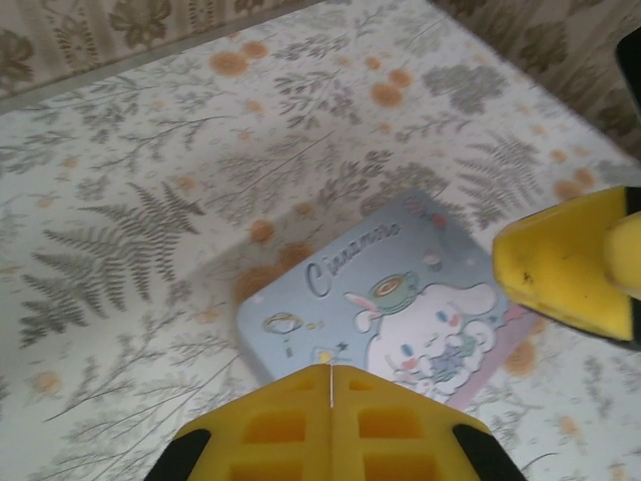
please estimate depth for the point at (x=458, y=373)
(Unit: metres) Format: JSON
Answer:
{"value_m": 0.235}
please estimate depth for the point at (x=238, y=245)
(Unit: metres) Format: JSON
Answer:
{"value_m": 0.327}
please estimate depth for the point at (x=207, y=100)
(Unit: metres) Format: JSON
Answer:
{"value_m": 0.395}
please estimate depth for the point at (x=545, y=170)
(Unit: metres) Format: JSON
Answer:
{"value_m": 0.452}
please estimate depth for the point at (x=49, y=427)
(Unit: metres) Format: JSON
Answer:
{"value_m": 0.241}
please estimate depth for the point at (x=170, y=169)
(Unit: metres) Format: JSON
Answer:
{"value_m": 0.348}
